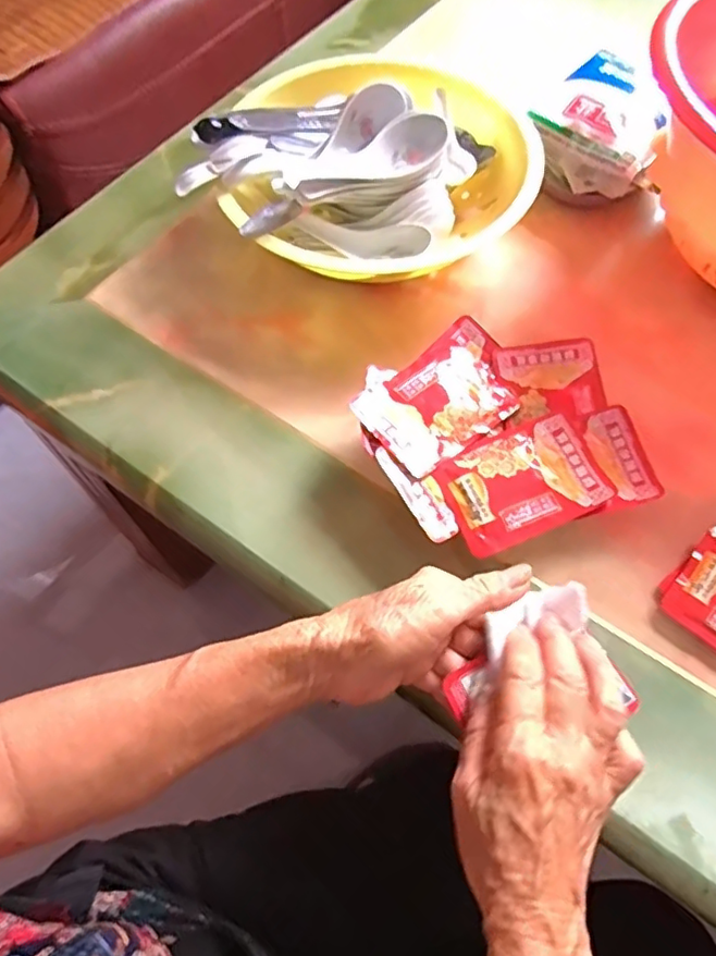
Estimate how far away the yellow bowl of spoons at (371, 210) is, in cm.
52.6
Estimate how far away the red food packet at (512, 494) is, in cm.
40.8
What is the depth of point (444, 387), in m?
0.43
